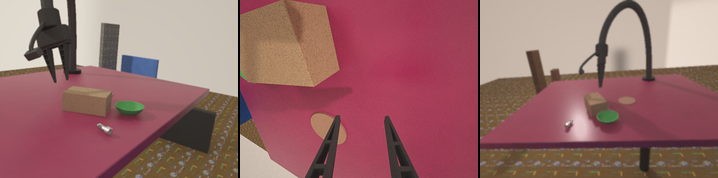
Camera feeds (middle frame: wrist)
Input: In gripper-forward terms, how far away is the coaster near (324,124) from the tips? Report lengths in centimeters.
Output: 6.5 cm from the fingertips.
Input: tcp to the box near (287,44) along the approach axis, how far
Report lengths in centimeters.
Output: About 3.8 cm, forward only.
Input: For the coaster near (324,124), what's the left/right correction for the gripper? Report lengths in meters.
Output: Just about 0.076 m left.
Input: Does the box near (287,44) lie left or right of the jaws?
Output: Hmm, left.
